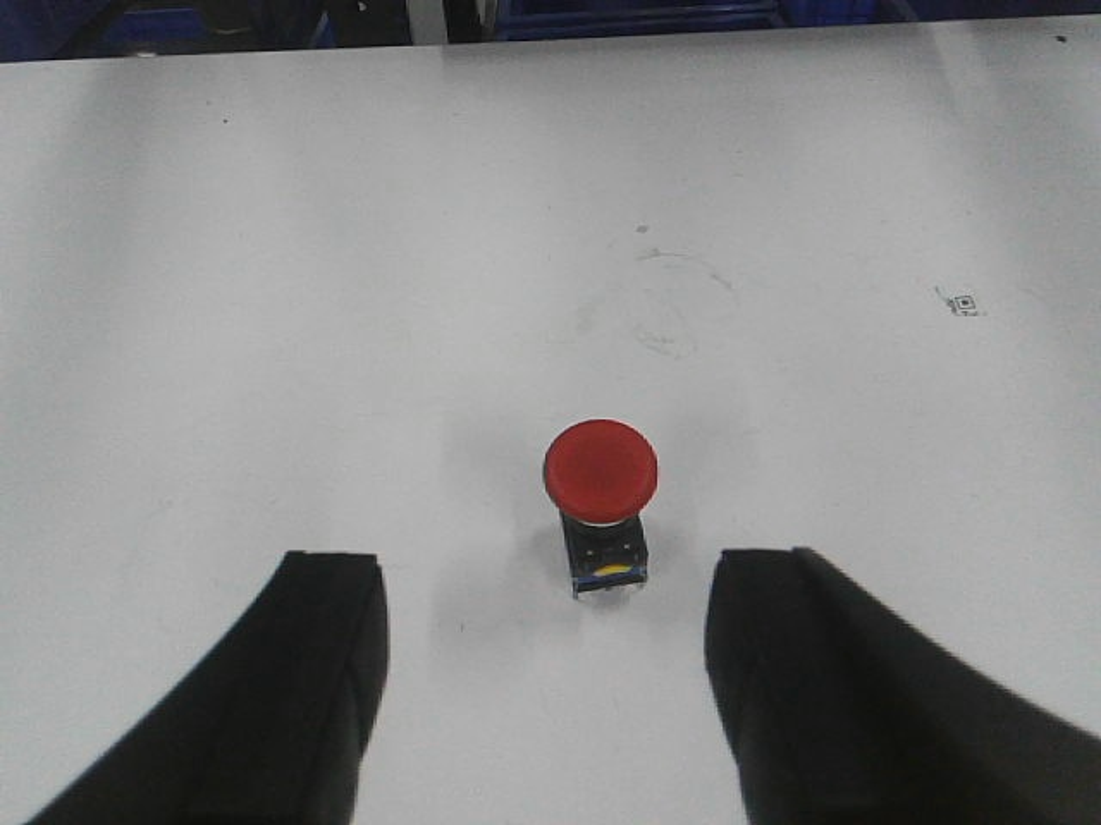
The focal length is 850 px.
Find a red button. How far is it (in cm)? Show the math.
Position in the image: (602, 464)
Edge pixels: (544, 471), (656, 471)
Size in the image = 656 - 544 = 112 px
Physical size: about 3.7 cm
Distance from the camera = focal length * physical size / size in the image = 850 * 3.7 / 112 = 28.1 cm
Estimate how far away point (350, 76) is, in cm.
52.1
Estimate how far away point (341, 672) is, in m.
0.089
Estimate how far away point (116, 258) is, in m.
0.438
